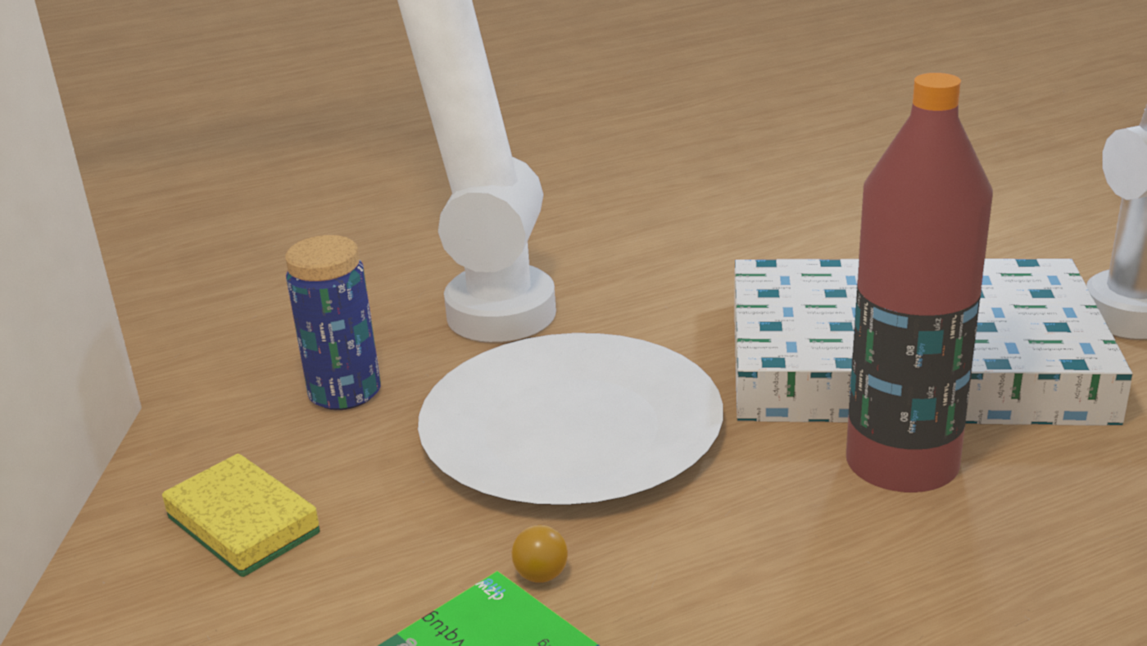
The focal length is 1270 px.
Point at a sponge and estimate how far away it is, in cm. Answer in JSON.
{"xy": [241, 514], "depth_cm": 94.9}
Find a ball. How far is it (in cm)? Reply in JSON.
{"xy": [539, 553], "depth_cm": 88.0}
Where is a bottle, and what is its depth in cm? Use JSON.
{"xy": [918, 297], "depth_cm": 88.7}
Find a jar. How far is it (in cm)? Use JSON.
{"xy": [333, 321], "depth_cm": 106.1}
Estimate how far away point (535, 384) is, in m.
1.123
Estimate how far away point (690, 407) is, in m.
1.062
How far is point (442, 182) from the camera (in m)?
1.537
